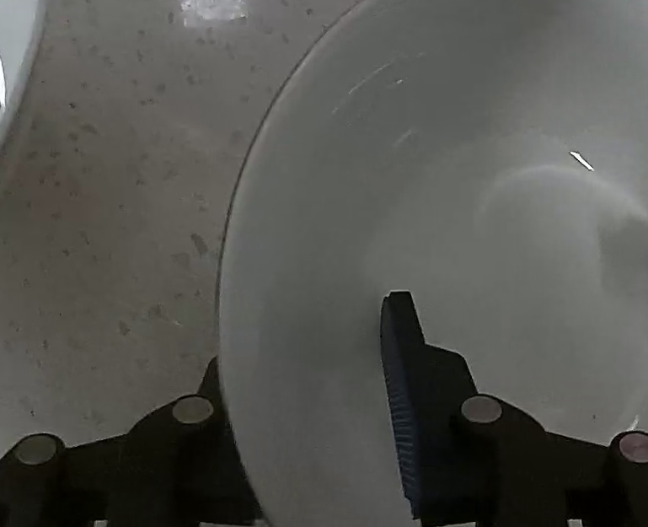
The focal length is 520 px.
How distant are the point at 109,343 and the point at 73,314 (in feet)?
0.04

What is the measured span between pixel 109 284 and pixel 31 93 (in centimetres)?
6.0

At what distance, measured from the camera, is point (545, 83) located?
125mm

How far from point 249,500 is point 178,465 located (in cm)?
1.2

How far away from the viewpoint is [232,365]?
0.08 metres

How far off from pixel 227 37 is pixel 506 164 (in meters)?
0.09

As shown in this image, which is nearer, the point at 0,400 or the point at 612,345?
the point at 0,400

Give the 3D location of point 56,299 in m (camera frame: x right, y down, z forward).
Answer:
(-0.069, 0.011, 0.123)

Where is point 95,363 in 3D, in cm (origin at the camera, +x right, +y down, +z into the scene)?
(-5.8, 2.7, 12.3)

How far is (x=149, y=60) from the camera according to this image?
0.13 m

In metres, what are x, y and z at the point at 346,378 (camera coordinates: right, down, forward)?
(0.005, 0.026, 0.115)

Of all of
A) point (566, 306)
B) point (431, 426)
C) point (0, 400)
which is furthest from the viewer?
point (566, 306)

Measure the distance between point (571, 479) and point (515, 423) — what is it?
0.52 inches

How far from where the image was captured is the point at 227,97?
5.32 inches

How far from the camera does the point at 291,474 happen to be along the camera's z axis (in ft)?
0.26

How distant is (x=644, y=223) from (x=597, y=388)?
53 millimetres

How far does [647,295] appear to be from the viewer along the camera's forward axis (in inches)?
5.54

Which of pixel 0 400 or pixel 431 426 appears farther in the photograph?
pixel 0 400

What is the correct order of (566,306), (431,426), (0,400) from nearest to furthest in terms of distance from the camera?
(431,426) < (0,400) < (566,306)

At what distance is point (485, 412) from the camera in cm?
7.9

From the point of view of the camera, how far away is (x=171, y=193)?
0.428 feet

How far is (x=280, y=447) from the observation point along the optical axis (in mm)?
80
